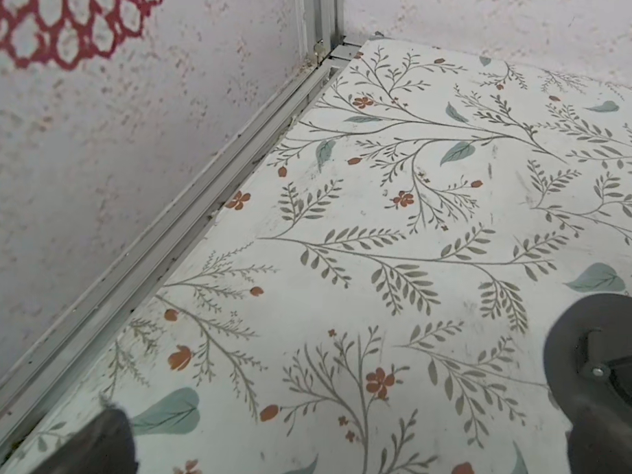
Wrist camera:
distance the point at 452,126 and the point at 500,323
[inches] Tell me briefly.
That's roughly 6.2 inches.
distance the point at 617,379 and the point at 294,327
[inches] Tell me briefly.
That's roughly 6.0 inches.
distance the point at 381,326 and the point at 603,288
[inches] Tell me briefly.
That's roughly 4.8 inches.
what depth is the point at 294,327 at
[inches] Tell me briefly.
Close to 9.6 inches.
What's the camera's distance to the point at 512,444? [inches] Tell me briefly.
I'd say 7.9 inches.
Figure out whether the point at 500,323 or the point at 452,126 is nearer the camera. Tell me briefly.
It looks like the point at 500,323 is nearer.
